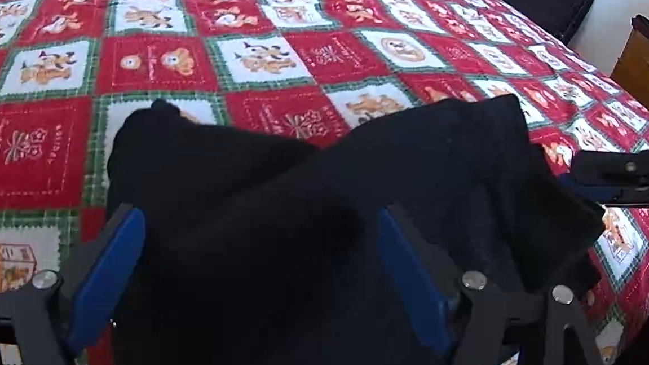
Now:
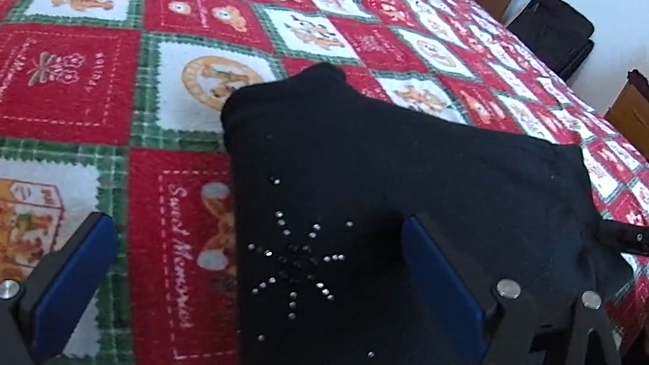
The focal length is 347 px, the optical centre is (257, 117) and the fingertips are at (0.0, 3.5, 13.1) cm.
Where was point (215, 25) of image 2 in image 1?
[162, 74]
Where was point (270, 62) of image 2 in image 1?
[213, 102]
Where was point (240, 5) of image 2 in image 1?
[191, 44]
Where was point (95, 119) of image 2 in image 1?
[55, 187]
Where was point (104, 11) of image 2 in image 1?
[63, 80]
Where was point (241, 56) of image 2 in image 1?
[182, 103]
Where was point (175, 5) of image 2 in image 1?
[126, 61]
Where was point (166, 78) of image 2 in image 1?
[109, 139]
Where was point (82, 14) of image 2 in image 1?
[45, 87]
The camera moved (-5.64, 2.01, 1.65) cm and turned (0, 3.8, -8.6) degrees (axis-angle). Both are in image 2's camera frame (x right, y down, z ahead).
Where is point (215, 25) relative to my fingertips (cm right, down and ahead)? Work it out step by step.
In image 1: (162, 74)
Lens distortion: small
Corrected for the turn = (162, 74) rotated by (0, -3.8, 8.6) degrees = (145, 57)
Shift in x = 145 - 215 = -70 px
Pixels from centre = 145 - 257 = -112 px
Depth = (focal length · move right - pixels from centre · move ahead) / shift = (347 · (-5.64) - (-112) · 1.65) / (-70) = (-1957.08 - (-184.8)) / (-70) = -1772.28 / (-70) = 25.3 cm
Right of the camera ≈ -3.2 cm
Down from the camera ≈ -6.9 cm
Offset = (right, down, depth) - fingertips = (-3.2, -6.9, 25.3) - (0.0, 3.5, 13.1) = (-3.2, -10.4, 12.2) cm
Is that point where the fingertips would close? no
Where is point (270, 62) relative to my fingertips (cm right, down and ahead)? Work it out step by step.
In image 1: (213, 102)
Lens distortion: small
Corrected for the turn = (213, 102) rotated by (0, -3.8, 8.6) degrees = (192, 94)
Shift in x = 192 - 270 = -78 px
Pixels from centre = 192 - 257 = -65 px
Depth = (focal length · move right - pixels from centre · move ahead) / shift = (347 · (-5.64) - (-65) · 1.65) / (-78) = (-1957.08 - (-107.25)) / (-78) = -1849.83 / (-78) = 23.7 cm
Right of the camera = (x - centre x) · depth / focal length = (270 - 257) · 23.7 / 347 = 0.9 cm
Down from the camera = (y - centre y) · depth / focal length = (62 - 117) · 23.7 / 347 = -3.8 cm
Offset = (right, down, depth) - fingertips = (0.9, -3.8, 23.7) - (0.0, 3.5, 13.1) = (0.9, -7.3, 10.6) cm
Is that point where the fingertips would close? no
